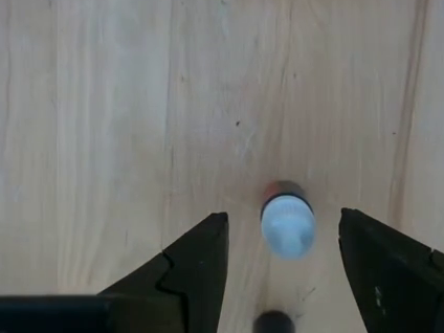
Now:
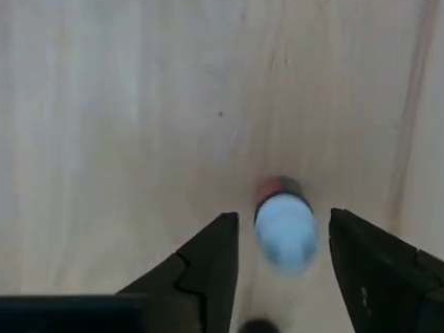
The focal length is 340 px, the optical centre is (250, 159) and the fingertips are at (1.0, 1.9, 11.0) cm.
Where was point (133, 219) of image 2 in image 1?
[156, 219]
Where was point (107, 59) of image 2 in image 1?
[138, 76]
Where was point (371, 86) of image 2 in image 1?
[370, 97]
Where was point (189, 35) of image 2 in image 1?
[210, 55]
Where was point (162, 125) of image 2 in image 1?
[186, 134]
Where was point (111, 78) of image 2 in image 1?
[142, 93]
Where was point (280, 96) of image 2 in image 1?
[289, 107]
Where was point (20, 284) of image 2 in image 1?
[56, 281]
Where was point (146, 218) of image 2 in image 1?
[167, 218]
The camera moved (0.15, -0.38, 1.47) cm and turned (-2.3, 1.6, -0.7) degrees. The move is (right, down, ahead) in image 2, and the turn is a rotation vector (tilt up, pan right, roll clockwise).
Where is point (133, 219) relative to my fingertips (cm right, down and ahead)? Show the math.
In image 1: (156, 219)
Lens distortion: small
With the camera's turn undone = (156, 219) rotated by (2.3, -1.6, 0.7) degrees = (146, 204)
Parallax in y = 204 - 219 = -15 px
Pixels from centre = 204 - 159 = 45 px
Depth = (focal length * move down - pixels from centre * move ahead) / parallax = (340 * (-0.38) - 45 * 1.47) / (-15) = (-129.2 - 66.15) / (-15) = -195.35 / (-15) = 13.0 cm
Right of the camera = (x - centre x) * depth / focal length = (133 - 250) * 13.0 / 340 = -4.5 cm
Down from the camera = (y - centre y) * depth / focal length = (219 - 159) * 13.0 / 340 = 2.3 cm
From the fingertips = (right, down, depth) - fingertips = (-4.5, 2.3, 13.0) - (1.0, 1.9, 11.0) = (-5.5, 0.4, 2.0) cm
Would the fingertips close on that exact spot? no
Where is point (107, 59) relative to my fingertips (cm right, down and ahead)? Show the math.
In image 1: (138, 76)
Lens distortion: small
With the camera's turn undone = (138, 76) rotated by (2.3, -1.6, 0.7) degrees = (127, 59)
Parallax in x = 127 - 107 = 20 px
Pixels from centre = 127 - 250 = -123 px
Depth = (focal length * move right - pixels from centre * move ahead) / parallax = (340 * 0.15 - (-123) * 1.47) / 20 = (51 - (-180.81)) / 20 = 231.81 / 20 = 11.6 cm
Right of the camera = (x - centre x) * depth / focal length = (107 - 250) * 11.6 / 340 = -4.9 cm
Down from the camera = (y - centre y) * depth / focal length = (59 - 159) * 11.6 / 340 = -3.4 cm
From the fingertips = (right, down, depth) - fingertips = (-4.9, -3.4, 11.6) - (1.0, 1.9, 11.0) = (-5.9, -5.3, 0.6) cm
Would the fingertips close on that exact spot? no
